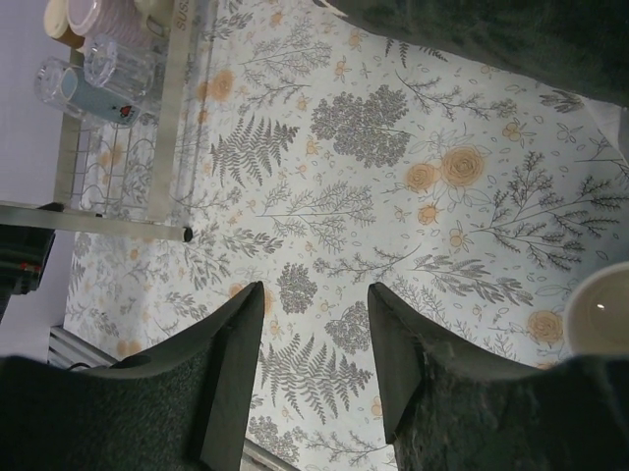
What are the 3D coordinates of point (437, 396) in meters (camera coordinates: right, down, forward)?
(0.020, 0.026, 0.063)

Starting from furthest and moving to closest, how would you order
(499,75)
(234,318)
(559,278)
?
1. (499,75)
2. (559,278)
3. (234,318)

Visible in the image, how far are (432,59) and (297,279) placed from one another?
0.281m

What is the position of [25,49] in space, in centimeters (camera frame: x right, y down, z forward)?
(-53.0, -34.5, 68.9)

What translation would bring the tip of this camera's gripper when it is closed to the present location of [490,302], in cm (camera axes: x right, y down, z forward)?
(15.7, 3.8, 19.8)

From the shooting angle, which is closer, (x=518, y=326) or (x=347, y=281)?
(x=518, y=326)

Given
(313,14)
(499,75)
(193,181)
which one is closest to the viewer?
(499,75)

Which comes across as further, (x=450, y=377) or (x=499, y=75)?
(x=499, y=75)

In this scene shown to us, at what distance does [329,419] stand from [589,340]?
28.7cm

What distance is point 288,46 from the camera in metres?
0.489

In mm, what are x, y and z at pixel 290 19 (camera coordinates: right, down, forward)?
(-35, -284, 491)

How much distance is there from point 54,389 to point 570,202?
1.212 feet

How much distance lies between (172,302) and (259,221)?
0.692 ft

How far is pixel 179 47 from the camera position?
518 mm

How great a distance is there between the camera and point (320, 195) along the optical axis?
1.482ft

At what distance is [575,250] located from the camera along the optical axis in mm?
314

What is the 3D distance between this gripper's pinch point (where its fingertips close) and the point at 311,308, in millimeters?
309

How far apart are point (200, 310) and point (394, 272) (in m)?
0.301

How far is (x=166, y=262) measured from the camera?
602 millimetres

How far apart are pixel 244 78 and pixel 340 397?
0.431 metres

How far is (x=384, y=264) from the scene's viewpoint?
1.326 ft

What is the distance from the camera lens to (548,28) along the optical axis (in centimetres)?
19.8

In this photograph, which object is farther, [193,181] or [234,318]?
[193,181]

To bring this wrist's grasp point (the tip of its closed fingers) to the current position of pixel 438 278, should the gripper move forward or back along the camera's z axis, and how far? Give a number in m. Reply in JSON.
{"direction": "forward", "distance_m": 0.224}

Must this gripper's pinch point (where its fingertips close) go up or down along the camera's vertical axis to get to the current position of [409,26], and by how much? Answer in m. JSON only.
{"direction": "up", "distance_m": 0.169}

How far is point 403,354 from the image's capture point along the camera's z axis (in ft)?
0.289

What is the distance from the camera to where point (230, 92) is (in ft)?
1.781
